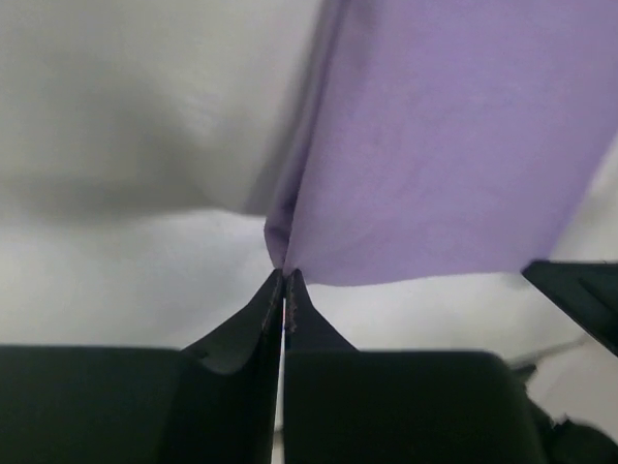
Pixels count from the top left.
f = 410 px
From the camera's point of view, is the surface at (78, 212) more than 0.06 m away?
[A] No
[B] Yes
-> B
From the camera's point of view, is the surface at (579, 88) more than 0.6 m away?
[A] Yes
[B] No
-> B
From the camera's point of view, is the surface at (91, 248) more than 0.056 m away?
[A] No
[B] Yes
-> B
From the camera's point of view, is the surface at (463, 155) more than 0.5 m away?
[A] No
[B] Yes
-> A
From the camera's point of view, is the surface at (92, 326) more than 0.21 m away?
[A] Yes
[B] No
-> B
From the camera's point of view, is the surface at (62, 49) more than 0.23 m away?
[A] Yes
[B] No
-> B
